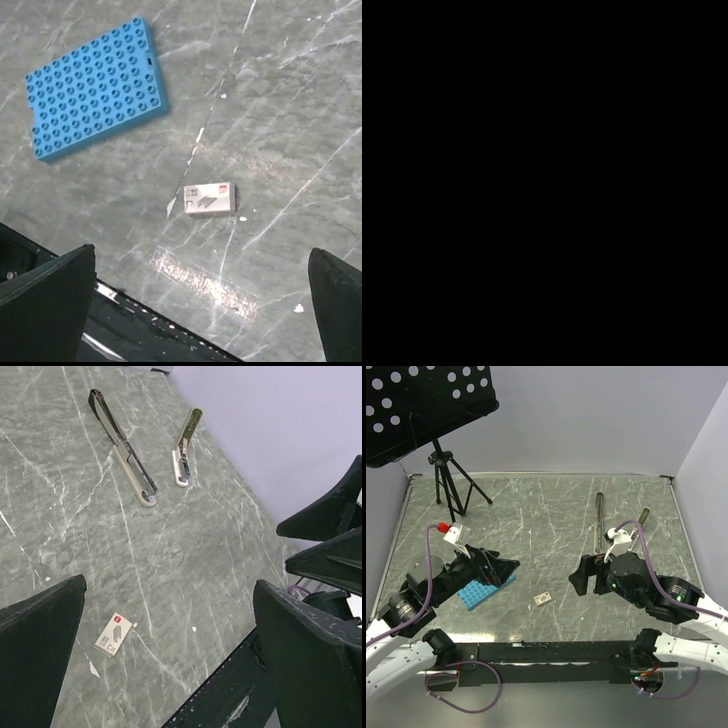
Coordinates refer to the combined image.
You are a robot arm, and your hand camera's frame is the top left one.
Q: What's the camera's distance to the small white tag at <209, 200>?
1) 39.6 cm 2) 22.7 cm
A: 1)
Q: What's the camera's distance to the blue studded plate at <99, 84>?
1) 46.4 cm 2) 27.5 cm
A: 1)
